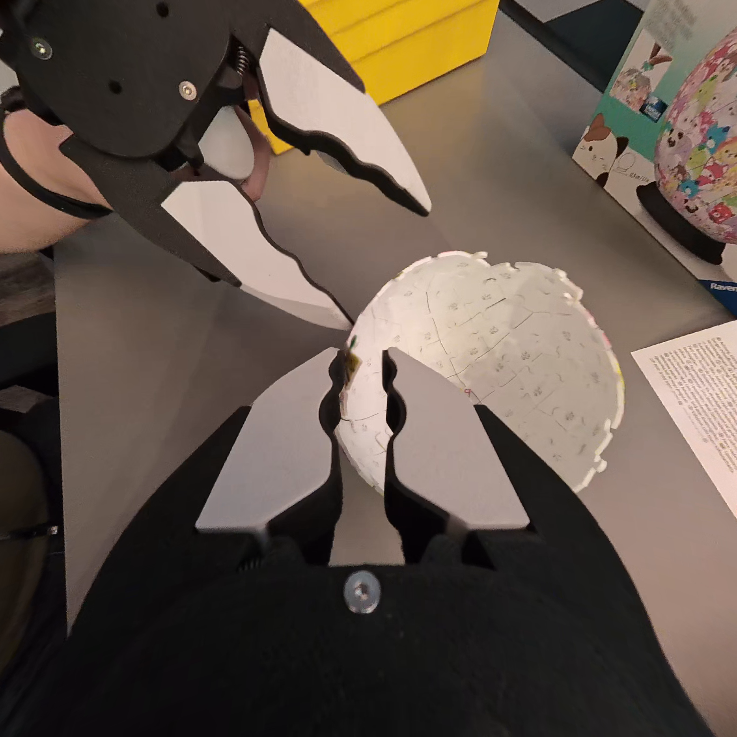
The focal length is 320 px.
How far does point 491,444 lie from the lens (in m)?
0.082

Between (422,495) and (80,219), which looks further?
(80,219)

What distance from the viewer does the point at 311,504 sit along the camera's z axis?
6.8cm

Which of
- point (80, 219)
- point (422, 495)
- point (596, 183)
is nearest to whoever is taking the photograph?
point (422, 495)

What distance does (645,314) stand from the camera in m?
0.237

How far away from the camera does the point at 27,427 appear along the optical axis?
1.323ft

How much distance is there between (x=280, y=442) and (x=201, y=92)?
5.12 inches

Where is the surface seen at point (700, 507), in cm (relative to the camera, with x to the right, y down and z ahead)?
(19.8, 8.4, 19.1)

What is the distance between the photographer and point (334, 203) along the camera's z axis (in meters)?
0.310

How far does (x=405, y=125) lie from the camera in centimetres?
33.8

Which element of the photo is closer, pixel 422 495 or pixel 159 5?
pixel 422 495

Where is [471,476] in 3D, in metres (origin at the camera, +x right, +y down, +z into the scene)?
(0.024, 0.025, 0.073)

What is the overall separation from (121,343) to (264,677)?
1.041 ft

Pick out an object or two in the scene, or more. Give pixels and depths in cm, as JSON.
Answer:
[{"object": "shell", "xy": [500, 361], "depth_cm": 19.4}]

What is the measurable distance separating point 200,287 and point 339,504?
0.919ft

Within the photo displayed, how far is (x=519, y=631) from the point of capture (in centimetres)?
4.6

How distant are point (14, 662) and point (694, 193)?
26.75 inches

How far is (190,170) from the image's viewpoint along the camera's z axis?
145 millimetres
